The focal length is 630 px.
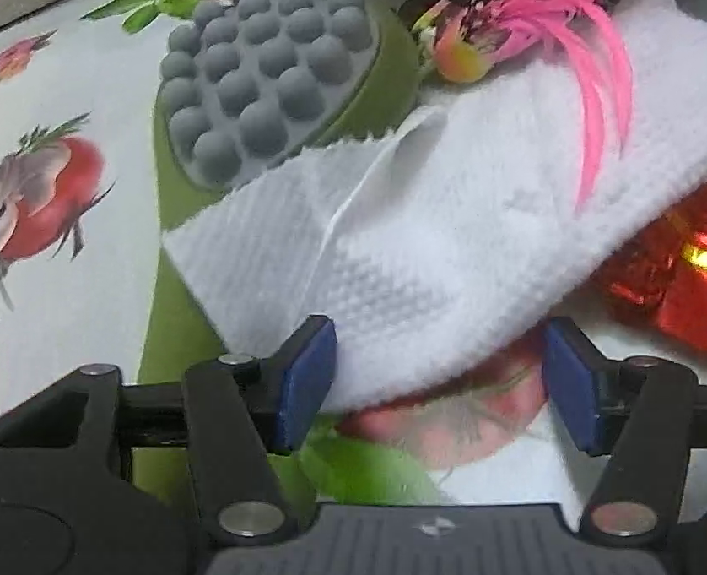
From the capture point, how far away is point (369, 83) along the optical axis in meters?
0.203

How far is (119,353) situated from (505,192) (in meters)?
0.138

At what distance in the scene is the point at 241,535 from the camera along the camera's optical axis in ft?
0.203

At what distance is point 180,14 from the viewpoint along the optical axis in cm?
30.6

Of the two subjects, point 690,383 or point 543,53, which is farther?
point 543,53

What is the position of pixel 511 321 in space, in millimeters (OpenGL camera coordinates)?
(42, -10, -167)

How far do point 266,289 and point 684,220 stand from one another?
0.121 metres

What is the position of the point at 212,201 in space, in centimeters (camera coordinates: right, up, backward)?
(-4.3, 2.5, -18.7)

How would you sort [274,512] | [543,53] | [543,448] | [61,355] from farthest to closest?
[61,355] → [543,53] → [543,448] → [274,512]

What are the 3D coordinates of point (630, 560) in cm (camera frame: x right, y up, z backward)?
(2.5, -2.7, -5.2)

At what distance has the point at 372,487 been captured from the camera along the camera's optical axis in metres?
0.166

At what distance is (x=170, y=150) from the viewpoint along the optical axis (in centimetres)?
20.5

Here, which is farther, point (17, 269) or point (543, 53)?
point (17, 269)

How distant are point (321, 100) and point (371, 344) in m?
0.077

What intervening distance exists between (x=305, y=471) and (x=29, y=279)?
0.474 ft

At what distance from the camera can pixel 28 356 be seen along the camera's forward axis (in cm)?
21.6

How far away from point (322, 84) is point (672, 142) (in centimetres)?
11.0

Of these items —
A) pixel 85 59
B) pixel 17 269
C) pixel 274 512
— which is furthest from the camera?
pixel 85 59

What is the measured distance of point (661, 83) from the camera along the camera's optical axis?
0.164 metres

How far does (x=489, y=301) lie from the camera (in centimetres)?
17.0

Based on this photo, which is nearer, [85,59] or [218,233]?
[218,233]

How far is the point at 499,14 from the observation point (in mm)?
195

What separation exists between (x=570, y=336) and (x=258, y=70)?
0.133 metres
